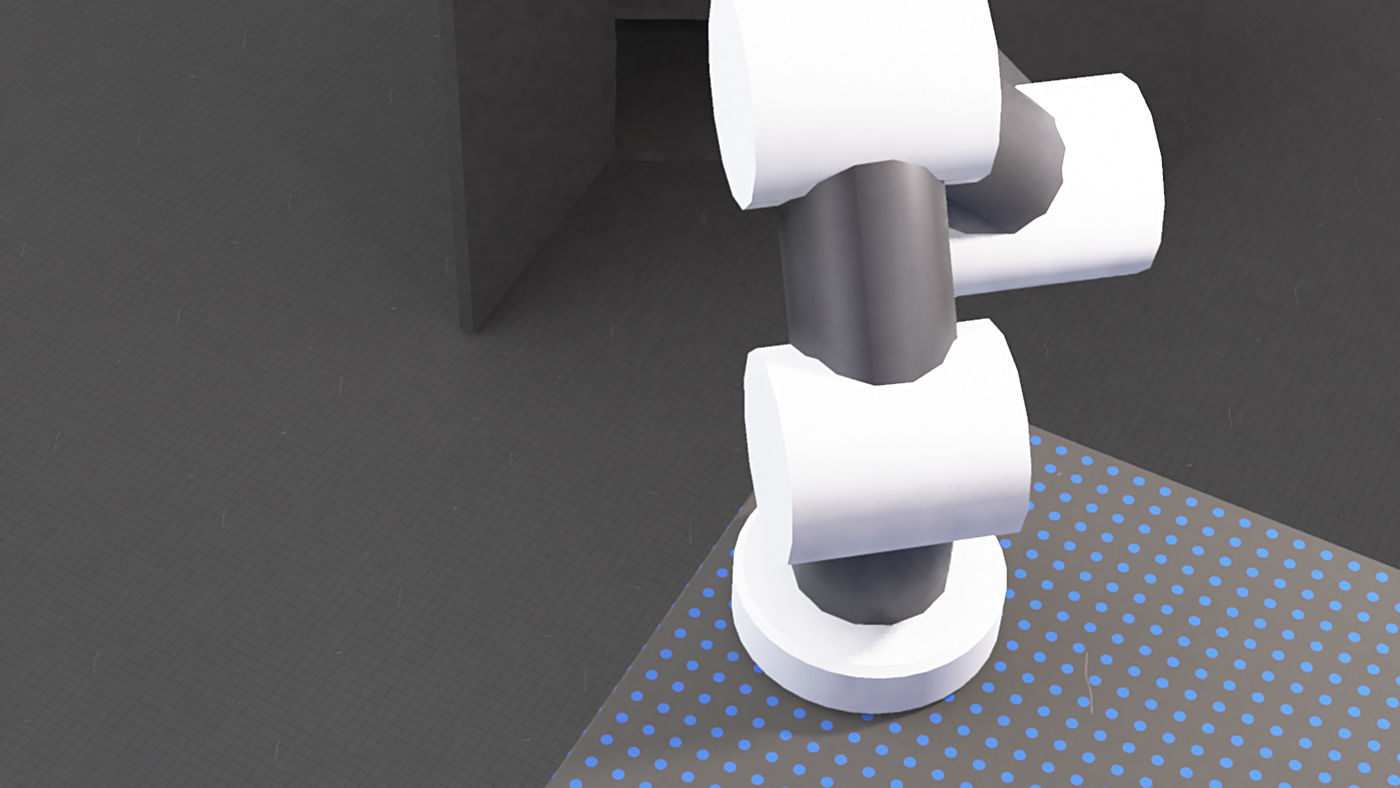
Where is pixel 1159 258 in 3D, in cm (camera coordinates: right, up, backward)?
(44.0, 13.0, -245.8)

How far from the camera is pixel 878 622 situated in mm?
1175

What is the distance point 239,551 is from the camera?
2186 mm

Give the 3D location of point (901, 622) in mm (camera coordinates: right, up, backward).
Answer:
(92, -105, -1178)

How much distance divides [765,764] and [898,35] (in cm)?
33.6

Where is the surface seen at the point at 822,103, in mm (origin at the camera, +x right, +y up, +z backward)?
(51, 120, -1063)

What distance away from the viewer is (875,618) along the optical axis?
117.3cm

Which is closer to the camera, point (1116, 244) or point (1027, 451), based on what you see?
point (1027, 451)

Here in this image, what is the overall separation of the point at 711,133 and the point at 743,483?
0.45 metres

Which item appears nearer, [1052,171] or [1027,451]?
[1027,451]

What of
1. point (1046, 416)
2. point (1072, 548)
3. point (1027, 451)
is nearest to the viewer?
point (1027, 451)

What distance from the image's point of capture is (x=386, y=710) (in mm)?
2076

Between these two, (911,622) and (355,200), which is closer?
(911,622)

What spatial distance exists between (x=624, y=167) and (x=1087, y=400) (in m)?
0.53

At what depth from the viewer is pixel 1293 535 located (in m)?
1.26

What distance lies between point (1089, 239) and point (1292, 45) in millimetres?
1562

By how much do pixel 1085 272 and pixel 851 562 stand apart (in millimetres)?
197

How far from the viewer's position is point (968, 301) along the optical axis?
7.914 feet

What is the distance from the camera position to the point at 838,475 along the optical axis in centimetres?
108.9

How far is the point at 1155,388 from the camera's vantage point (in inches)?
92.12

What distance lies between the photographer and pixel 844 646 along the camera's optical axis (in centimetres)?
116.8

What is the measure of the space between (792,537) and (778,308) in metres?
1.31

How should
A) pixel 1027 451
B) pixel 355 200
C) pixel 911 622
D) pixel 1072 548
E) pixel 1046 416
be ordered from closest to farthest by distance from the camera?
pixel 1027 451 < pixel 911 622 < pixel 1072 548 < pixel 1046 416 < pixel 355 200
